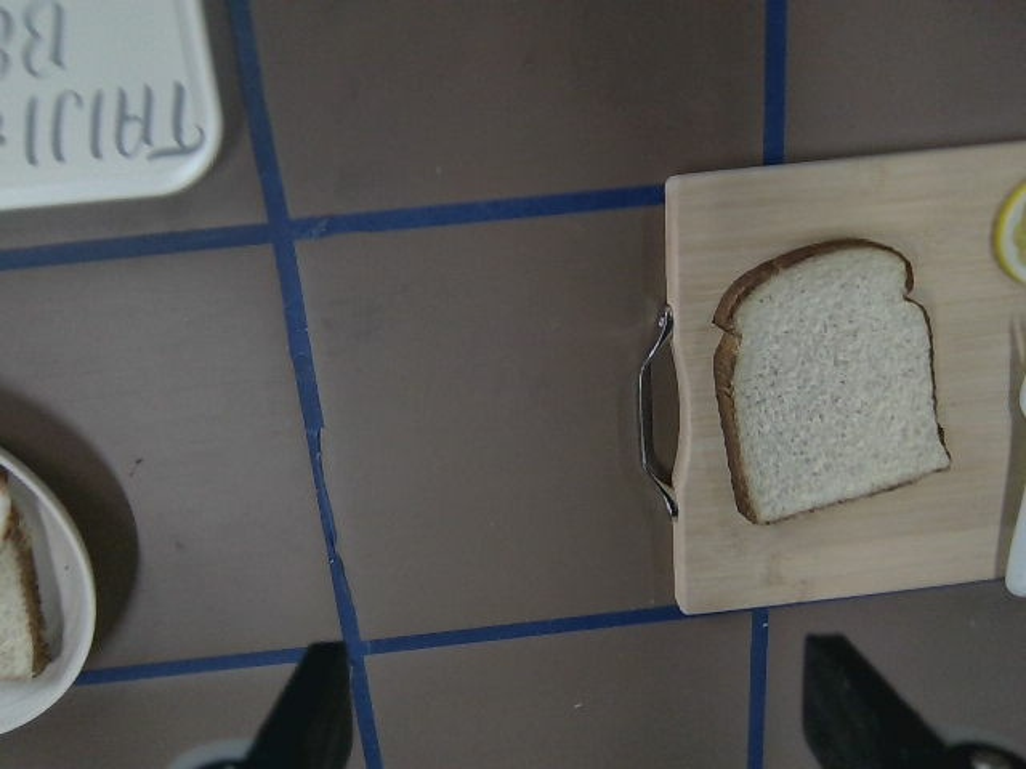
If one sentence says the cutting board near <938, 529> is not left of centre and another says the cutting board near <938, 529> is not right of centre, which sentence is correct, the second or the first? the first
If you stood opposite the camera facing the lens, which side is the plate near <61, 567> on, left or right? right
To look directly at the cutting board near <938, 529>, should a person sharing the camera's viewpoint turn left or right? right
